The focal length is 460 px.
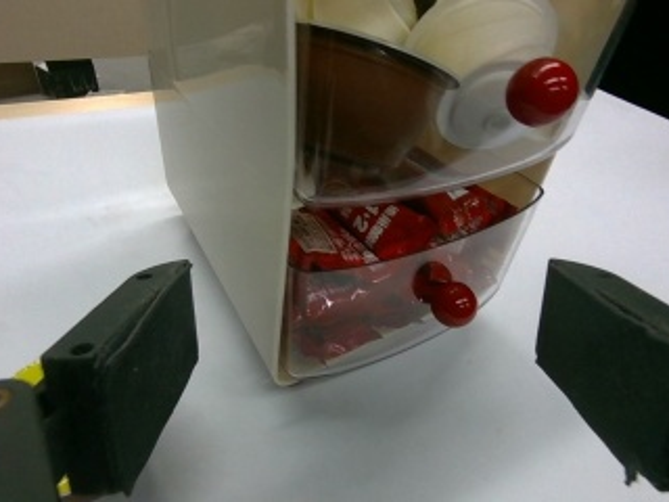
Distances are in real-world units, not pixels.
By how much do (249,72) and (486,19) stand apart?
0.233ft

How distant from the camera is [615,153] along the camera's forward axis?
0.428 m

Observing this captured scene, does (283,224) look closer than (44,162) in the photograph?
Yes

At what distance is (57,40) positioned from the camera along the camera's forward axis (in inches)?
53.85

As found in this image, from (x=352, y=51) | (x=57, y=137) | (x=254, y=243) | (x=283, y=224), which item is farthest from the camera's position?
(x=57, y=137)

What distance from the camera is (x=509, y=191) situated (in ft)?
0.633

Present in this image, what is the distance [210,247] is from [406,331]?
9.9 cm

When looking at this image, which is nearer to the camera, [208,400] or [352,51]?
[352,51]

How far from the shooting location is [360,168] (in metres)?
0.127

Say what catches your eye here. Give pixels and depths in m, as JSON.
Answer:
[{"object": "cream drawer box", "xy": [224, 178], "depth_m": 0.166}]

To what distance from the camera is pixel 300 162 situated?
120 millimetres

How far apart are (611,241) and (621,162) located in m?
0.145

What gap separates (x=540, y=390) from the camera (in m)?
0.213

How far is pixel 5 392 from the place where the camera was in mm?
60

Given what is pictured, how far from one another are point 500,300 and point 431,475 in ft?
0.379

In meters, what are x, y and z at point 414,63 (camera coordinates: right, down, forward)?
(0.020, -0.047, 0.115)

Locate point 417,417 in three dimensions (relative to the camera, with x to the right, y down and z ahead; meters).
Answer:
(0.036, 0.072, 0.196)

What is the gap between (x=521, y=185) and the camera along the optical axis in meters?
0.192
